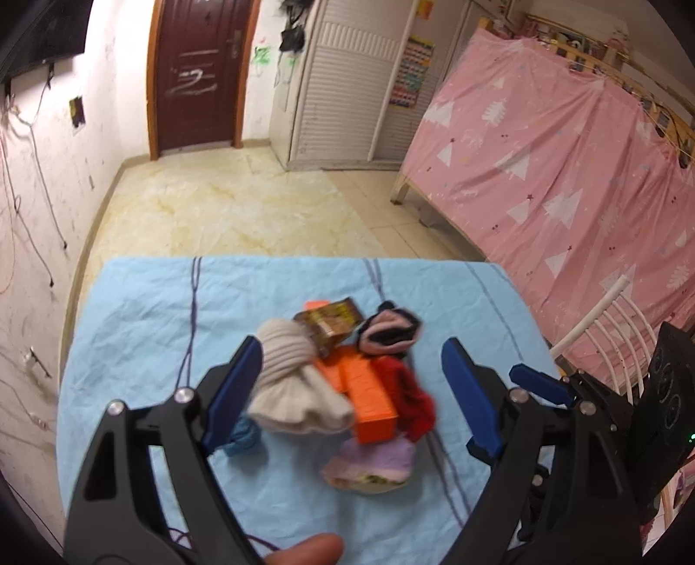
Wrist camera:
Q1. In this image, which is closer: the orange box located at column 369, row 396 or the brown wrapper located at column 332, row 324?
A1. orange box

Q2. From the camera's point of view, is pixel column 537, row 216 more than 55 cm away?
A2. yes

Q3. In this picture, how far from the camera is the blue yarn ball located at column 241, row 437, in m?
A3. 0.146

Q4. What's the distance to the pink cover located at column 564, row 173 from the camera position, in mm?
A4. 965

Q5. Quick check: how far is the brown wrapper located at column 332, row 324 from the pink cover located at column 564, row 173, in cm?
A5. 144.5

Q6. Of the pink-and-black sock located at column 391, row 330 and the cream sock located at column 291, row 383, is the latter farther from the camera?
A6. no

